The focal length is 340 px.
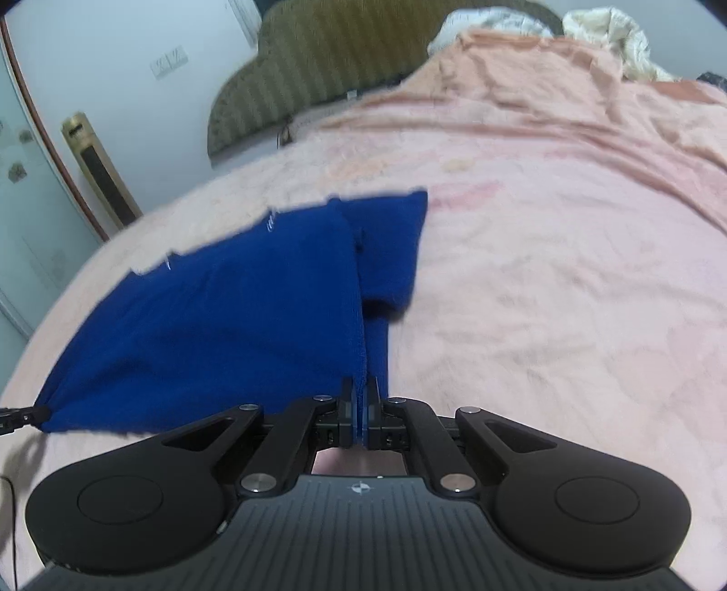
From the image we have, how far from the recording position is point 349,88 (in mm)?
1286

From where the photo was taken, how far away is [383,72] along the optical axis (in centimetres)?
126.8

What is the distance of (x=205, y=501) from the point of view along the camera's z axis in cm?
4.8

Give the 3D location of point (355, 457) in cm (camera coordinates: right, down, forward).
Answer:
(-0.2, 7.0, 14.4)

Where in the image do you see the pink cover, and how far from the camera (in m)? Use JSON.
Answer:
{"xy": [567, 272], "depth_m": 0.185}

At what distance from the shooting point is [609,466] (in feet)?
0.169

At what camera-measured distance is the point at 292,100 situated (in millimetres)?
1263

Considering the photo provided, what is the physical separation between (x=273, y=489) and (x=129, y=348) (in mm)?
285

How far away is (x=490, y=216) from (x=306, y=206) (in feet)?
0.694

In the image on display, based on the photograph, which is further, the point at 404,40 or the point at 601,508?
the point at 404,40

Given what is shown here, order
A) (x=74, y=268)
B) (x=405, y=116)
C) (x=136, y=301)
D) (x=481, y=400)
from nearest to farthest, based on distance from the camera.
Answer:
(x=481, y=400)
(x=136, y=301)
(x=405, y=116)
(x=74, y=268)

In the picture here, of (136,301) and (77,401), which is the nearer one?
(77,401)

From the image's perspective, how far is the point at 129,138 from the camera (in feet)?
3.817

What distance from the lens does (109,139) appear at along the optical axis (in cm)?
112.6

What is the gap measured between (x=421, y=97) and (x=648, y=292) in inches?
21.09

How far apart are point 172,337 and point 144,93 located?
4.943ft

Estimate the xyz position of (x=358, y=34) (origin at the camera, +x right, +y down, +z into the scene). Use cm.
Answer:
(-0.5, -117.6, 112.8)

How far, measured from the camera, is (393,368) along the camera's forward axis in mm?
186
